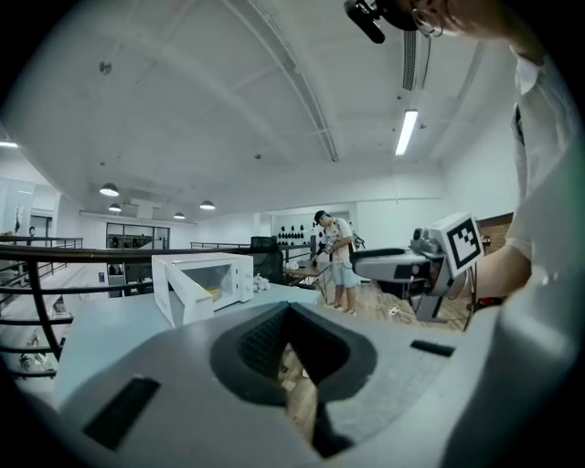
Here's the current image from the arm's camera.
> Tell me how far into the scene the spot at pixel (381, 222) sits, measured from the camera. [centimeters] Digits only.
322.5
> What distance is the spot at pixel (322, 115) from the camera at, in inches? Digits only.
80.7
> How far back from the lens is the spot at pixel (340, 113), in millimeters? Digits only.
2086
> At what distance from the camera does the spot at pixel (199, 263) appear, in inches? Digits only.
19.3
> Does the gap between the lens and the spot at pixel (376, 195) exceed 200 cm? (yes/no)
Yes
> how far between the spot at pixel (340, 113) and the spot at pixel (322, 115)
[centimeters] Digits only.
41.0
